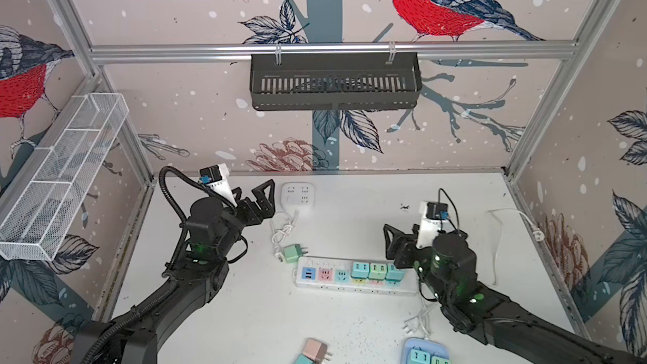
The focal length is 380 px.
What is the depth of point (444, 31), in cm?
94.0
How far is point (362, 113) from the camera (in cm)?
112.7
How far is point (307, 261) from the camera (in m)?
0.990
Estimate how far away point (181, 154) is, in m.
1.222
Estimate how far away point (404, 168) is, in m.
1.266
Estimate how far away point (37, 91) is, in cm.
80.6
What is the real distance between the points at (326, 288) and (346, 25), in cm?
64.8
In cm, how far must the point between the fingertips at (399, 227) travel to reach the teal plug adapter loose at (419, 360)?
27.6
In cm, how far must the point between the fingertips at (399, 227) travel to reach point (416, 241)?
10.4
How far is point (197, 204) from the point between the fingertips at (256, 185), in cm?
20.2
